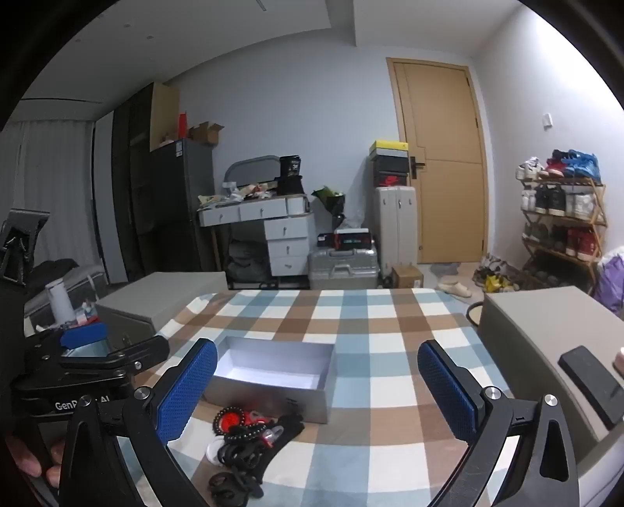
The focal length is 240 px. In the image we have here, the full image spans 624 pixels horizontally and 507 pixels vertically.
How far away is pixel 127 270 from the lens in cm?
224.6

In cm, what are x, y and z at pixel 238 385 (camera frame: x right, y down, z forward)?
(-10.1, 14.1, 26.3)

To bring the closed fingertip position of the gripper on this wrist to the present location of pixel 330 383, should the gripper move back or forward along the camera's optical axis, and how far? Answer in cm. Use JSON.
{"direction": "forward", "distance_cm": 14.9}

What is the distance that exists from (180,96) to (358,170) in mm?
2310

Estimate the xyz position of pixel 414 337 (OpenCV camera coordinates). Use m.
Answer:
(0.181, 0.126, 0.422)

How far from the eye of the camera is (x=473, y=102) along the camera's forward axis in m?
1.593

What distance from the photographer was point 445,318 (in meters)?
0.468

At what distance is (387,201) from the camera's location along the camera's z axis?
63.23 inches

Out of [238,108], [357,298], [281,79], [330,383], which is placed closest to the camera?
[330,383]

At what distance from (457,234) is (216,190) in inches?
98.22

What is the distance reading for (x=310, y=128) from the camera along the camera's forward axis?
195.2cm

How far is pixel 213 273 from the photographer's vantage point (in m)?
0.787

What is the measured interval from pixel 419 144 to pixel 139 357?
2388 millimetres

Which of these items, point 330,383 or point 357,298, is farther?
point 357,298

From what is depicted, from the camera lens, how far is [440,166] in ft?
6.263

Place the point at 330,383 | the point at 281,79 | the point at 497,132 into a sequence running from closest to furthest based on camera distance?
the point at 330,383, the point at 497,132, the point at 281,79

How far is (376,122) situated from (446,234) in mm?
1260

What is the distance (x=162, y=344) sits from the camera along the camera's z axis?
0.135m

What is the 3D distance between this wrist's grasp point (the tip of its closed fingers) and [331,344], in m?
0.213

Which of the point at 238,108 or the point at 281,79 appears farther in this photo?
the point at 238,108

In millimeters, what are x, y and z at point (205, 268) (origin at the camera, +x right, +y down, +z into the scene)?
(-1057, -27, 2060)

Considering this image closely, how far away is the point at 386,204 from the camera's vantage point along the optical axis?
1.615m

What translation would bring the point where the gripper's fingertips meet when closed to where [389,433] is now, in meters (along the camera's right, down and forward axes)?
(0.084, 0.158, 0.103)

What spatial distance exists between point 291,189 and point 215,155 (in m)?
1.092

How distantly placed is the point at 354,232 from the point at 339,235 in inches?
3.80

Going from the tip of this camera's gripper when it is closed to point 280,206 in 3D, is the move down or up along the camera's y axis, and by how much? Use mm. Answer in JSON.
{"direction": "up", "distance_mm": 523}
